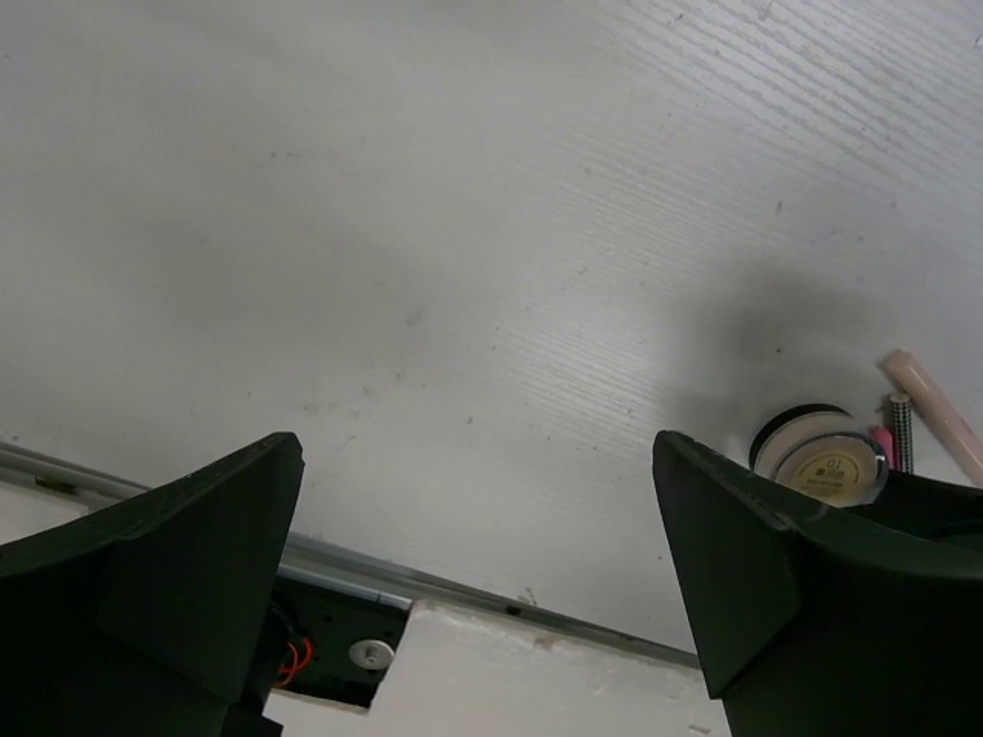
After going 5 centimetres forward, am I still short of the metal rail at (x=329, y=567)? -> yes
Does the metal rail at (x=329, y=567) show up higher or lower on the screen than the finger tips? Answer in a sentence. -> The metal rail at (x=329, y=567) is lower in the photo.
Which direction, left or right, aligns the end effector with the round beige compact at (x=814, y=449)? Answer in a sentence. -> Aligning the TCP with the round beige compact at (x=814, y=449) requires a shift to the right.
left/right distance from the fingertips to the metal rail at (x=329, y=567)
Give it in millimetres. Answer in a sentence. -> The side offset from the fingertips to the metal rail at (x=329, y=567) works out to 99 millimetres to the left.
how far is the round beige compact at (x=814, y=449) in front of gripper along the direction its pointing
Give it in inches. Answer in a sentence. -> For the fingertips to be even with the round beige compact at (x=814, y=449), the arm must advance 3.1 inches.
